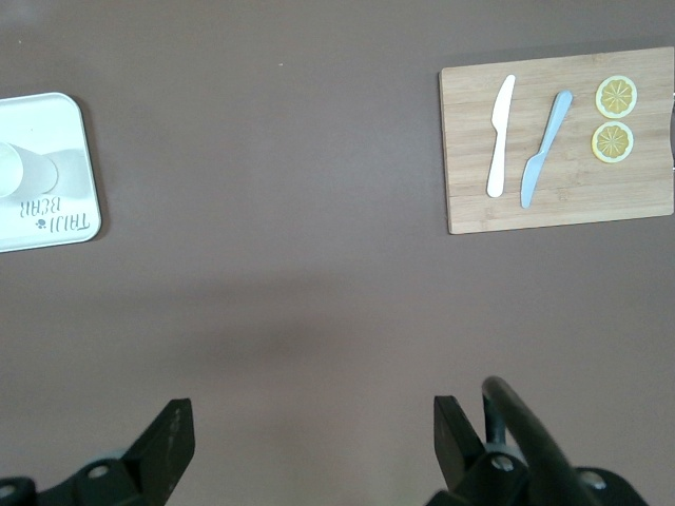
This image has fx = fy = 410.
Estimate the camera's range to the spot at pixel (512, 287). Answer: 24.4 inches.
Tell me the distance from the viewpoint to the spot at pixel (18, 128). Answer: 23.8 inches.
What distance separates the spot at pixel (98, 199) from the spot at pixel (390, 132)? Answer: 17.8 inches.
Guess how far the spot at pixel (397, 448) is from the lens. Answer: 25.6 inches.
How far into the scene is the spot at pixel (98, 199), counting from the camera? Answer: 24.2 inches.
